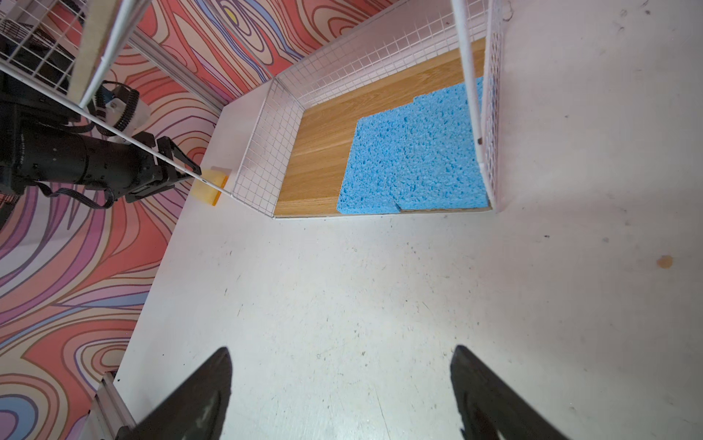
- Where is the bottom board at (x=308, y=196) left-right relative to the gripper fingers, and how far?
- 0.036 meters left.
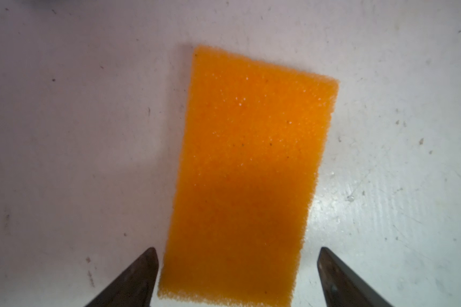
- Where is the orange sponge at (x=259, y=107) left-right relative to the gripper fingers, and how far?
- 0.013 meters right.
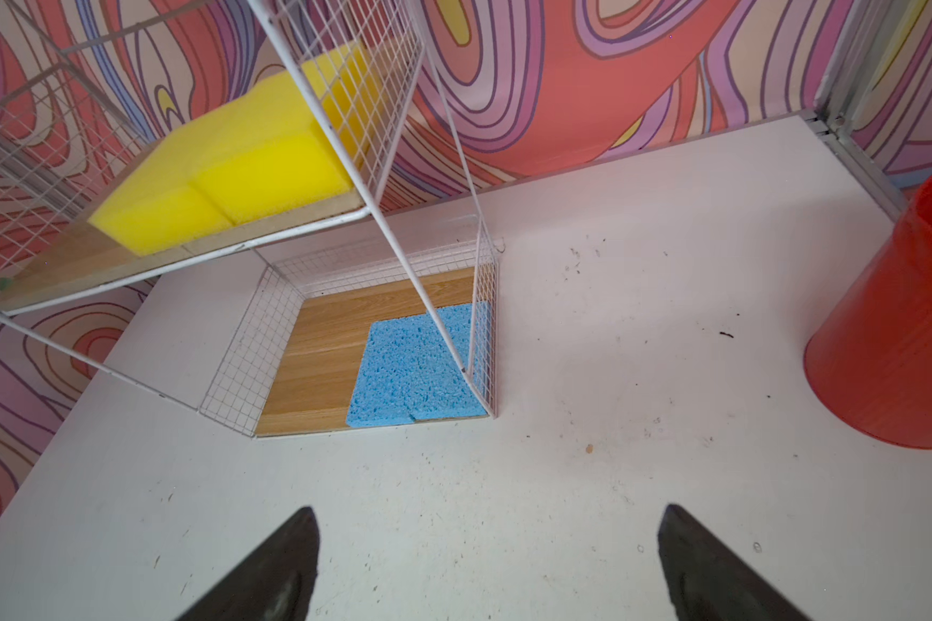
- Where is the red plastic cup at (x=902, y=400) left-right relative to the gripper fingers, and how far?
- 0.275 meters right.
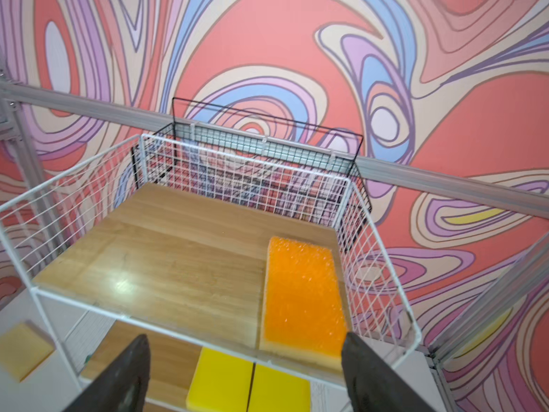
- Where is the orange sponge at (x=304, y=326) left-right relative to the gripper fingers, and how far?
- 0.052 meters right.
